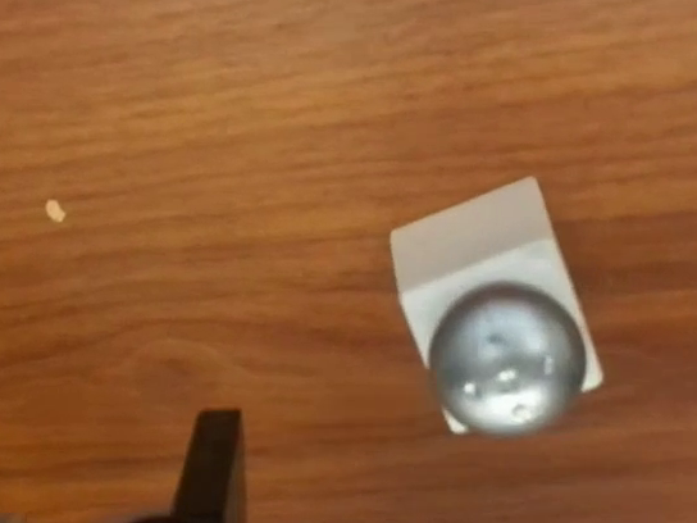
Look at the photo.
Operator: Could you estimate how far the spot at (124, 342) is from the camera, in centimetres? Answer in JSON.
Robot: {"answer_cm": 25.5}
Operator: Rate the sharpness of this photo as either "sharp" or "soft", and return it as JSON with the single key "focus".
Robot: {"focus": "soft"}
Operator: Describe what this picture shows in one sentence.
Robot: A shiny silver, rounded object sits over a white block on a brown wood-grain surface, with a small pale speck off to the left and a dark gripper part at the bottom edge.
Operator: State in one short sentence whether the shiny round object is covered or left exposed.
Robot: It is left exposed, with nothing covering it.
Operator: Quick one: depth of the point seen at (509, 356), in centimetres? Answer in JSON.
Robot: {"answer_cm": 18.1}
